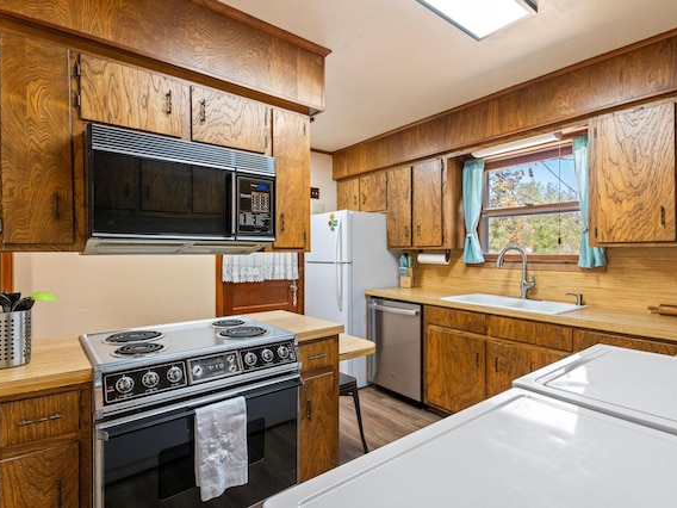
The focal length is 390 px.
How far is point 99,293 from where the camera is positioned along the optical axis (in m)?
2.35

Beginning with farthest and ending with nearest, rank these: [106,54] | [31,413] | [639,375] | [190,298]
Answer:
[190,298], [106,54], [31,413], [639,375]

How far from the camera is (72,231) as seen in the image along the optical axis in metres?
1.72

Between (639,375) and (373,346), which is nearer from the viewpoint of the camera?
(639,375)

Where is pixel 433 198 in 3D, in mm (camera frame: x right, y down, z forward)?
(873, -509, 3556)

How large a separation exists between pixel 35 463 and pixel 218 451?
2.05 feet

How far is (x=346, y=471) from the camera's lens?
2.05 feet

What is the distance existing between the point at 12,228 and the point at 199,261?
1.16m

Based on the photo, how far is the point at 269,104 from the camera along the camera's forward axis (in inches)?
90.8

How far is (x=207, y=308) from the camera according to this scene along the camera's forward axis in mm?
2725

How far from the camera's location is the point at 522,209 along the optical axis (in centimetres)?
324

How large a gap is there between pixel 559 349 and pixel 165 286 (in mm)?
2511

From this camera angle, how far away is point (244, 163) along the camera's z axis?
2.07m

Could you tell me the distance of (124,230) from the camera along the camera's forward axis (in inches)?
68.1

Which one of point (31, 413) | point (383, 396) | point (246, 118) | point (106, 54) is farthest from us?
point (383, 396)

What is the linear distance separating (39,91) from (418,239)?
9.55ft

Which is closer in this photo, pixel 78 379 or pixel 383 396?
pixel 78 379

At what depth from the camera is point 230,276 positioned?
341cm

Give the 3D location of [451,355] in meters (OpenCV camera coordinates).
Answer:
(0.87, 0.79, 2.99)

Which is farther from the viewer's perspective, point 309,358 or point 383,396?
point 383,396

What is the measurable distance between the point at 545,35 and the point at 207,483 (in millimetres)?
2787

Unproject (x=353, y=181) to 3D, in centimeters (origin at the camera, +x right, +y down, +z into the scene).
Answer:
(17, -83, 447)

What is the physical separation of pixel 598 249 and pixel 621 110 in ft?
2.97
